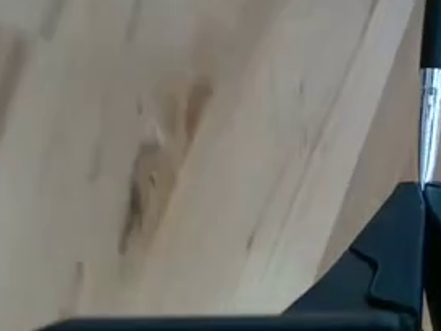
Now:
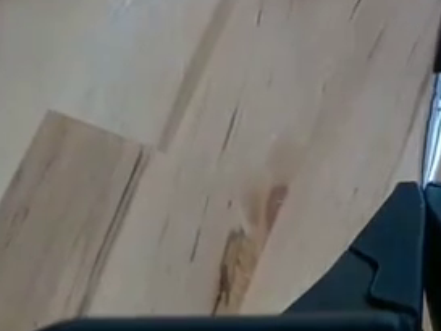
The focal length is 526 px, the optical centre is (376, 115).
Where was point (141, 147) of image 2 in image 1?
[17, 33]
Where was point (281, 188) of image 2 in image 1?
[204, 87]
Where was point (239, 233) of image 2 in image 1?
[153, 144]
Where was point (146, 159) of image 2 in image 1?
[24, 47]
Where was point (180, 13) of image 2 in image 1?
out of view
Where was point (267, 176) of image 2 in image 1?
[185, 72]
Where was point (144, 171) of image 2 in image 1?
[25, 66]
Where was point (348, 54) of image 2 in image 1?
out of view
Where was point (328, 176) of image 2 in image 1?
[265, 71]
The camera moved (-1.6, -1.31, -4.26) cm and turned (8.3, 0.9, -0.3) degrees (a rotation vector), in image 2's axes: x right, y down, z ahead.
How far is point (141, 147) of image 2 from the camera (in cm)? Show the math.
In image 1: (17, 33)
Lens distortion: too large to triangulate
Depth ≈ 18.2 cm
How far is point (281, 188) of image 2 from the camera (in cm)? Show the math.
In image 1: (204, 87)
Lens distortion: small
Without the rotation = (204, 87) rotated by (-8.3, -0.9, 0.3) degrees = (194, 162)
Shift in x = 194 - 281 = -87 px
Pixels from centre = 194 - 376 = -182 px
Depth = (focal length · move right - pixels from centre · move ahead) / shift = (526 · (-1.6) - (-182) · (-4.26)) / (-87) = (-841.6 - 775.32) / (-87) = -1616.92 / (-87) = 18.6 cm
